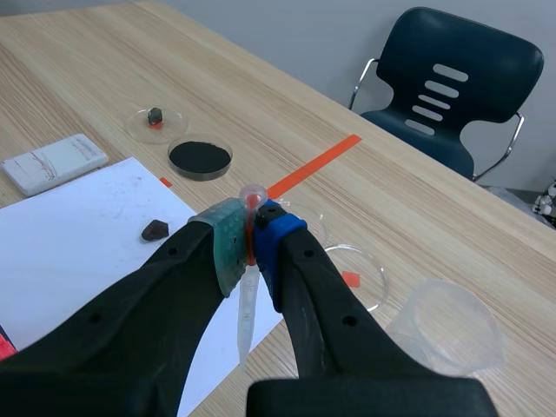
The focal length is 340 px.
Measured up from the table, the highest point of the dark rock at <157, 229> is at 0.6 inches.
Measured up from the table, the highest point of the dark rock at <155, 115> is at 0.8 inches.
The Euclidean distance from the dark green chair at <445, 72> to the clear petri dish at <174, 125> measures 36.1 inches.
